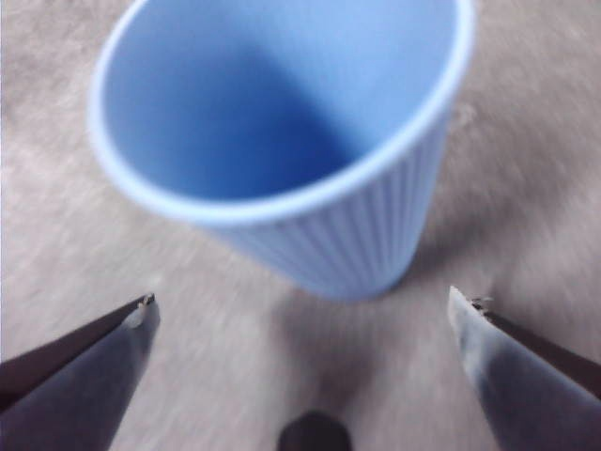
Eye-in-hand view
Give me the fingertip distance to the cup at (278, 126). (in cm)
7
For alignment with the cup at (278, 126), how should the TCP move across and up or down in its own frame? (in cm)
left: 1 and up: 5
